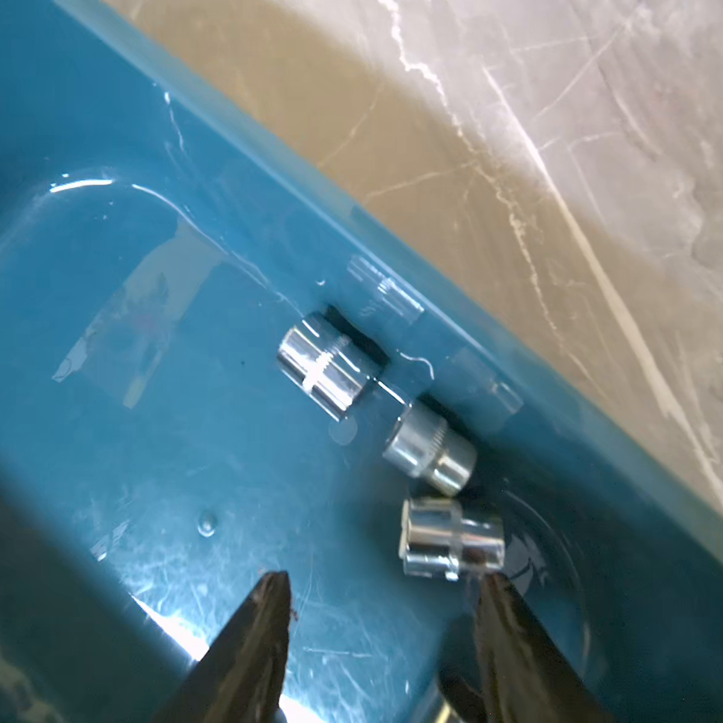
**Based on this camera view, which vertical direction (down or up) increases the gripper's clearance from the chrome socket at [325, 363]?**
down

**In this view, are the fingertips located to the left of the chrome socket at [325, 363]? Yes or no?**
No

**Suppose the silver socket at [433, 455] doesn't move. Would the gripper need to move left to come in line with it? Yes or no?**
No

